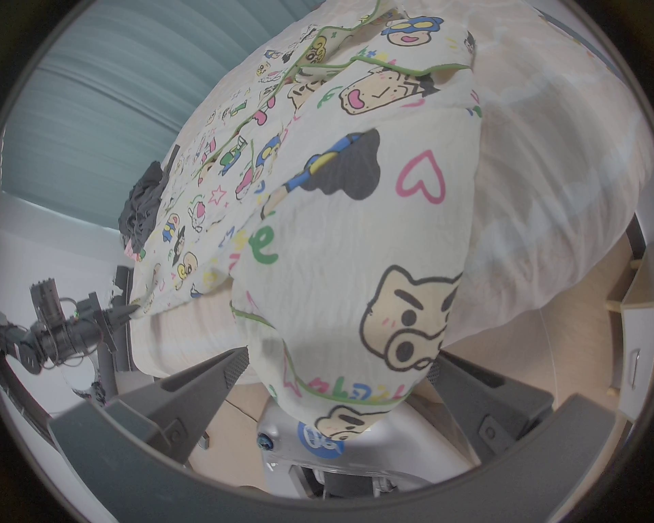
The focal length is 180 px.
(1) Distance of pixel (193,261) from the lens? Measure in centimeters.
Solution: Estimated at 15.9 cm.
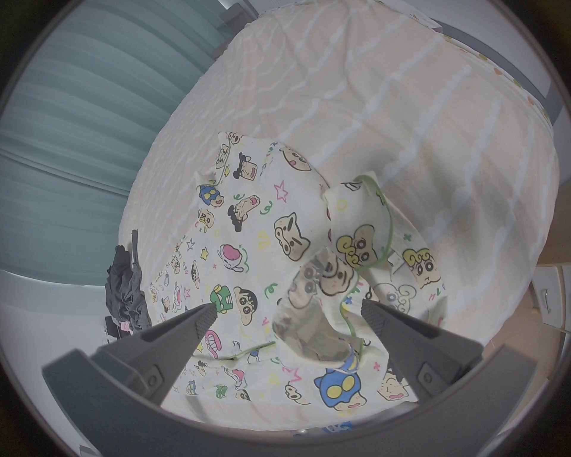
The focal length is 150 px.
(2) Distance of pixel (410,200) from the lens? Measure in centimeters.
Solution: Estimated at 13.4 cm.
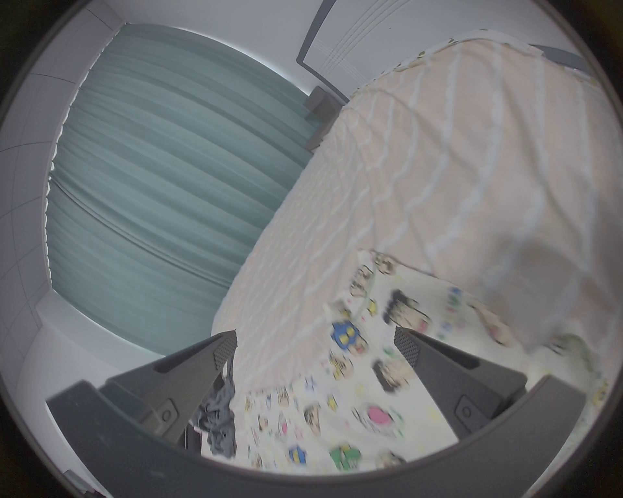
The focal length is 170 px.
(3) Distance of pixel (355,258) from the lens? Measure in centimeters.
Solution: Estimated at 29.4 cm.
